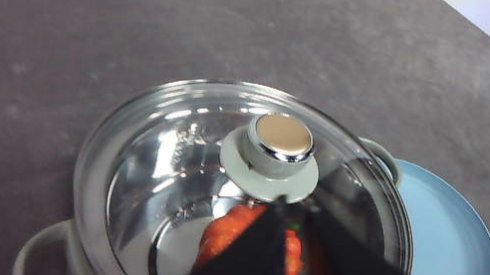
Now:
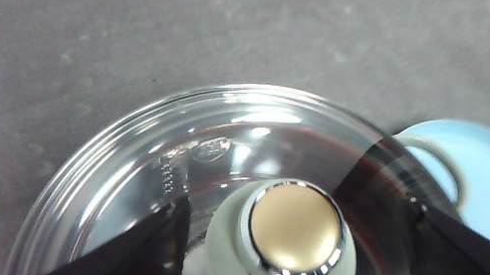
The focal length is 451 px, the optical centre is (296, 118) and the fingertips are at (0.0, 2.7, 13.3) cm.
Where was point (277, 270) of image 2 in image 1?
[271, 152]
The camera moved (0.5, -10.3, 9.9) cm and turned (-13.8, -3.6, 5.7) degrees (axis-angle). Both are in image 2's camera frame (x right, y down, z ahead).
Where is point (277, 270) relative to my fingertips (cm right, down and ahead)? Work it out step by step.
In image 1: (271, 152)
Lens distortion: small
Corrected for the turn = (271, 152) rotated by (13.8, 3.6, -5.7) degrees = (297, 44)
Shift in y = 44 - 270 = -226 px
Pixels from centre = 44 - 118 = -74 px
Depth = (focal length * move down - pixels from centre * move ahead) / shift = (451 * (-10.3) - (-74) * 9.9) / (-226) = (-4645.3 - (-732.6)) / (-226) = -3912.7 / (-226) = 17.3 cm
Right of the camera = (x - centre x) * depth / focal length = (277 - 296) * 17.3 / 451 = -0.7 cm
Down from the camera = (y - centre y) * depth / focal length = (270 - 118) * 17.3 / 451 = 5.8 cm
From the fingertips = (right, down, depth) - fingertips = (-0.7, 5.8, 17.3) - (0.0, 2.7, 13.3) = (-0.7, 3.1, 4.0) cm
If I closed now, would that point be between the fingertips? no
